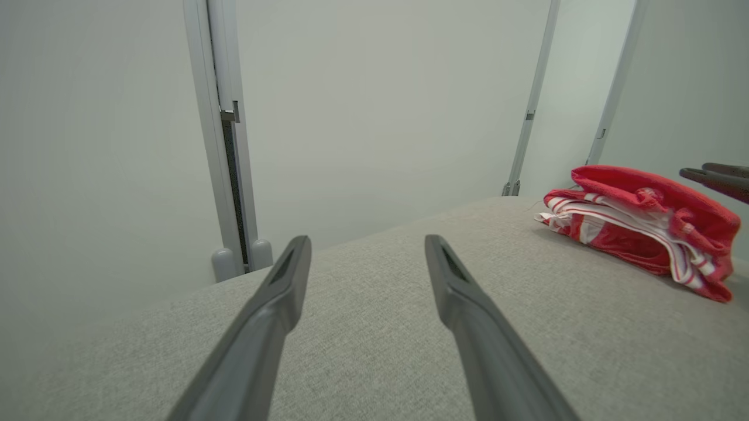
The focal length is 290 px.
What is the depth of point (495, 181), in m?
1.12
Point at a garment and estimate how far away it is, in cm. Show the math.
Position in the image: (638, 223)
Endpoints: (631, 262), (668, 179)
Span in the image = √((668 − 631)² + (262 − 179)²) = 91 px
Real span ≈ 9.4 cm
Depth = focal length × real span ÷ span in the image = 290 × 9.4 ÷ 91 = 30.0 cm
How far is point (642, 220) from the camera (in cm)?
29.2
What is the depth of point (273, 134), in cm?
54.1
